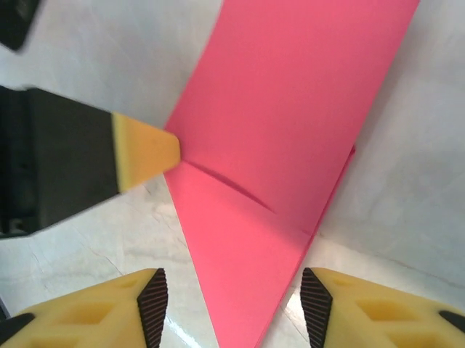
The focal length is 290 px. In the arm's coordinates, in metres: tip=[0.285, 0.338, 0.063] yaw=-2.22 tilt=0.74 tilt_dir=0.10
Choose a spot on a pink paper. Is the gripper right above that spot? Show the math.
Pink paper: pixel (248, 253)
Going straight down, the gripper lands at: (291, 252)
Gap right in the picture ≈ -0.024 m
Gap up in the picture ≈ -0.003 m
Picture right, in the arm's axes = (cos(yaw), sin(yaw)) = (cos(-2.22), sin(-2.22)) = (-0.605, -0.797)
Picture up, in the arm's axes = (-sin(yaw), cos(yaw)) = (0.797, -0.605)
Move = gap right × picture right + gap up × picture up = -0.024 × (-0.605, -0.797) + (-0.003) × (0.797, -0.605) = (0.012, 0.021) m
Goal = tip + move = (0.285, 0.338) + (0.012, 0.021) = (0.297, 0.359) m
Distance to move = √(0.012² + 0.021²) = 0.024 m
Lined up (within 0.02 m)? 0.024 ≥ 0.02, so no
